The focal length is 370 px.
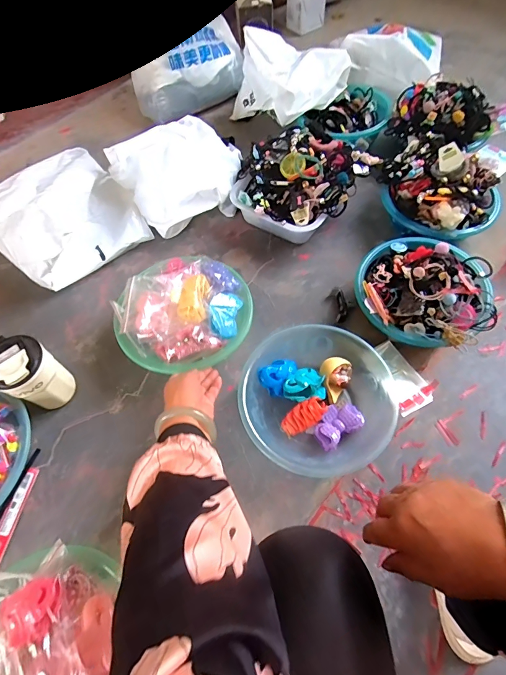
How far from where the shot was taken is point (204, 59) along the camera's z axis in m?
0.96

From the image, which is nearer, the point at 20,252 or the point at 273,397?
the point at 273,397

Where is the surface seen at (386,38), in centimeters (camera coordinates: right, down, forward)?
(33.6, -75.1, 92.0)

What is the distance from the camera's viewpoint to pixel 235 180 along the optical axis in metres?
0.81

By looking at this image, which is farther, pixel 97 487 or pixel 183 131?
pixel 183 131

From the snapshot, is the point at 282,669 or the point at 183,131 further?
the point at 183,131

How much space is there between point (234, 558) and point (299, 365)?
402mm

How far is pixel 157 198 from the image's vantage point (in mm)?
775

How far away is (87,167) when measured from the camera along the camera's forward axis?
82.8 centimetres

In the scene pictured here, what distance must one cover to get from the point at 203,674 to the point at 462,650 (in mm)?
623

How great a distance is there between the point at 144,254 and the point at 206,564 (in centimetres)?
66.3

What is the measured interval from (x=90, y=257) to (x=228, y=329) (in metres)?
0.37

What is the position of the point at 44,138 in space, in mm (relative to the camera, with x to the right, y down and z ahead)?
(-602, -575, 1055)

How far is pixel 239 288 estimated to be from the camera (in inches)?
25.87

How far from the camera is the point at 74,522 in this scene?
21.83 inches

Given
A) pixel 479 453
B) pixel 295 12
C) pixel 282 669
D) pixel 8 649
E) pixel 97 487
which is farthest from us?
pixel 295 12

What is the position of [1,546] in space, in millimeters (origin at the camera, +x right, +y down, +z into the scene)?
(-373, 311, 542)

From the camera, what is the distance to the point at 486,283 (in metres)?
0.64

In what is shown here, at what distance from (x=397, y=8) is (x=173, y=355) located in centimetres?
164.6

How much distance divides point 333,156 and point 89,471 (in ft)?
2.48

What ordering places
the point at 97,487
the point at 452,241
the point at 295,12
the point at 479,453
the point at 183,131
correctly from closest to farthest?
the point at 97,487 → the point at 452,241 → the point at 479,453 → the point at 183,131 → the point at 295,12

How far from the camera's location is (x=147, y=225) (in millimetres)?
784

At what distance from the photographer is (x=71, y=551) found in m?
0.48
